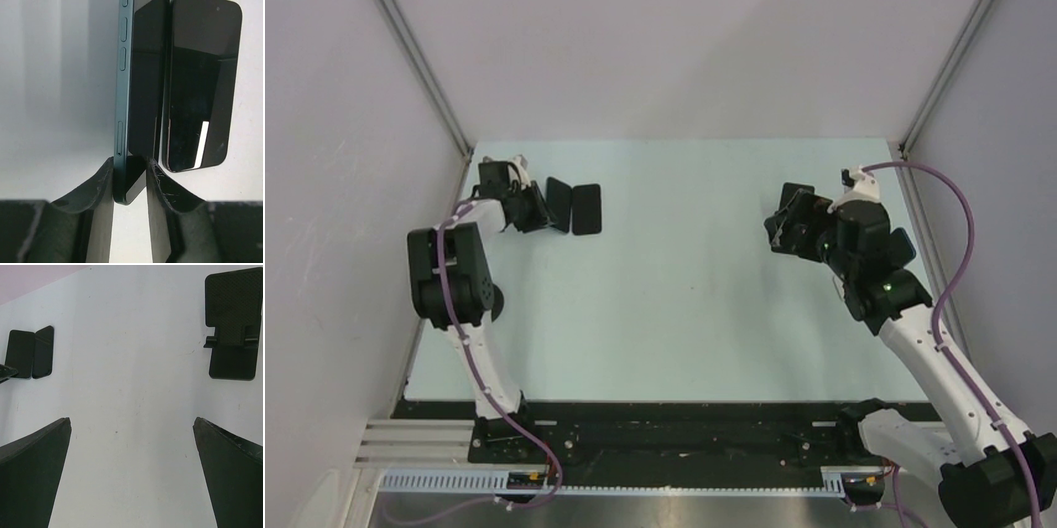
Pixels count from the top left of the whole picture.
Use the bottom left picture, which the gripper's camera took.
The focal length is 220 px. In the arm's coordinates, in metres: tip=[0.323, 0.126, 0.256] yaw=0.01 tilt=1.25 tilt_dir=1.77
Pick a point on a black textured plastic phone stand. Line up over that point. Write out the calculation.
Black textured plastic phone stand: pixel (234, 323)
Where the gripper would land: (203, 447)
Offset right in the picture: about 0.075 m
Offset up in the picture: about 0.151 m
Picture right, in the arm's axes = (cos(yaw), sin(yaw)) = (cos(0.01), sin(0.01)) = (1.000, 0.010)
Picture up, in the arm's axes = (-sin(yaw), cos(yaw)) = (-0.010, 1.000)
Move = offset right * picture right + offset up * picture up = 0.075 * (1.000, 0.010) + 0.151 * (-0.010, 1.000) = (0.073, 0.152) m
Target = tip + move = (0.323, 0.126) + (0.073, 0.152) = (0.396, 0.278) m
Length of the move = sqrt(0.073^2 + 0.152^2) = 0.169 m
Lined up before the move (within 0.02 m)? 0.169 >= 0.02, so no
